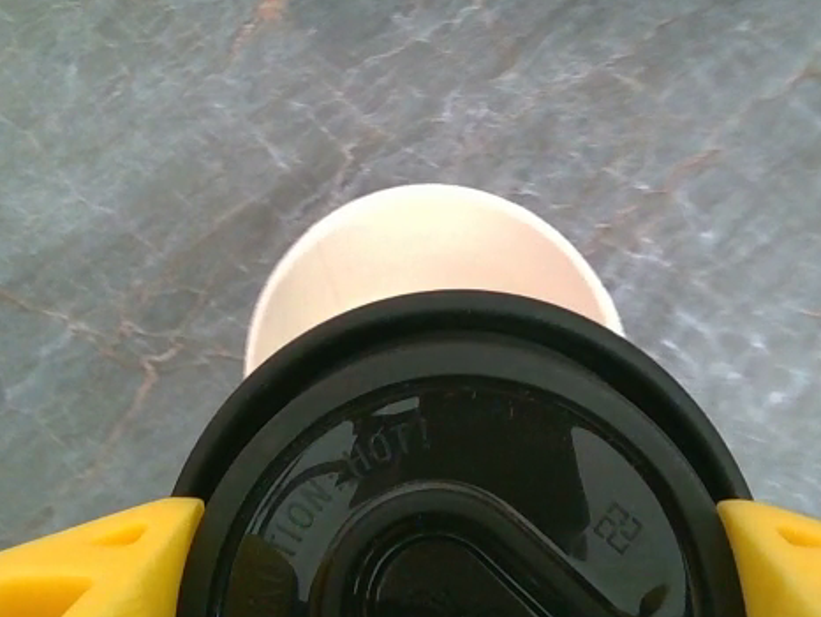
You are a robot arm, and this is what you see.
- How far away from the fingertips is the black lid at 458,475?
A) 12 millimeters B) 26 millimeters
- A)
